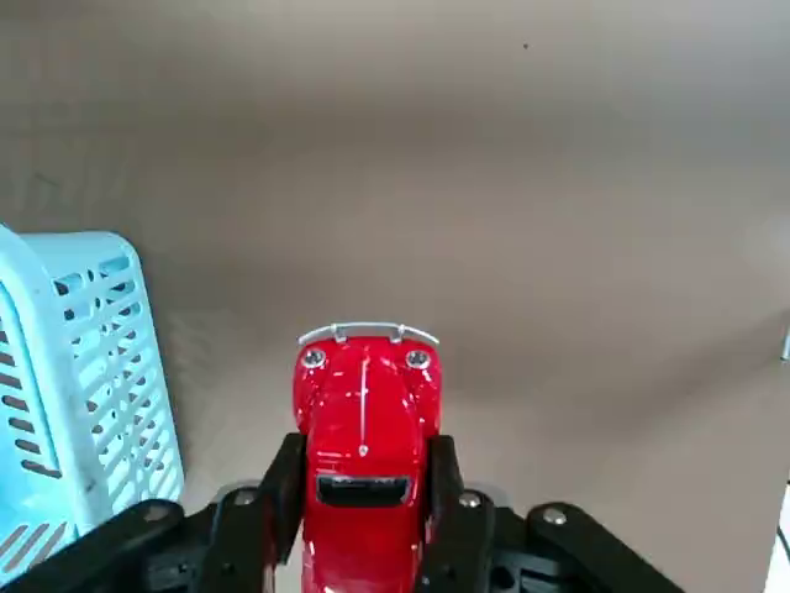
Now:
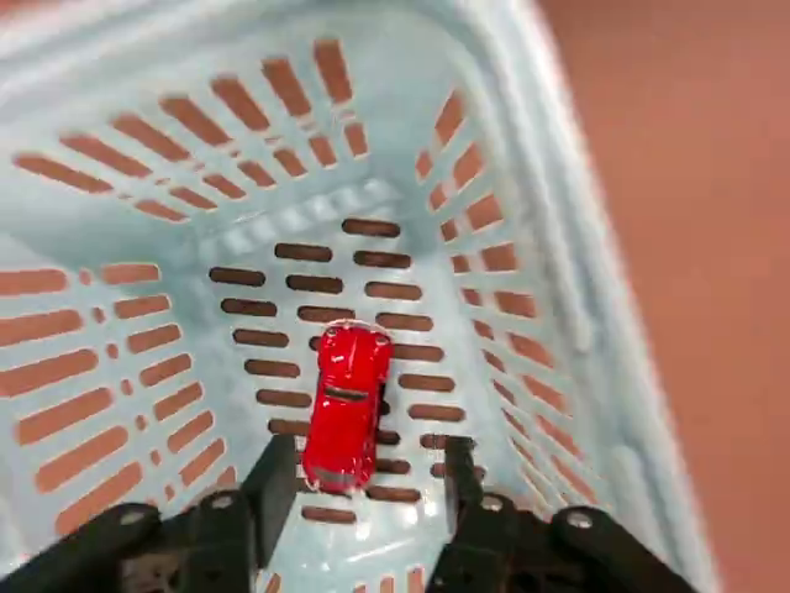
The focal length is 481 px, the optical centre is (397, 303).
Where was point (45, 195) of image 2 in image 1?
out of view
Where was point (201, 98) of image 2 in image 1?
out of view
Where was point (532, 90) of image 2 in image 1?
[21, 339]
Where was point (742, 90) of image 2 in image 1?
[400, 255]
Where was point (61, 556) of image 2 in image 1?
on the gripper
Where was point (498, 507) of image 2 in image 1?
on the gripper
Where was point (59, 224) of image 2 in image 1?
out of view
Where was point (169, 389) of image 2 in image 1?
out of view
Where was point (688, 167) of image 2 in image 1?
[349, 298]
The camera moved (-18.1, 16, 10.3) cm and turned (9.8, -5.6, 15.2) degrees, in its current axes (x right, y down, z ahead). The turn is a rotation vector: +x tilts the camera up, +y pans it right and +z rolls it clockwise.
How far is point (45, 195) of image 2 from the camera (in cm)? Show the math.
In image 1: out of view, so can't triangulate
Depth by eye: about 19.4 cm
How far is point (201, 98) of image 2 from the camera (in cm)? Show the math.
In image 1: out of view, so can't triangulate
Depth by eye: about 17.1 cm
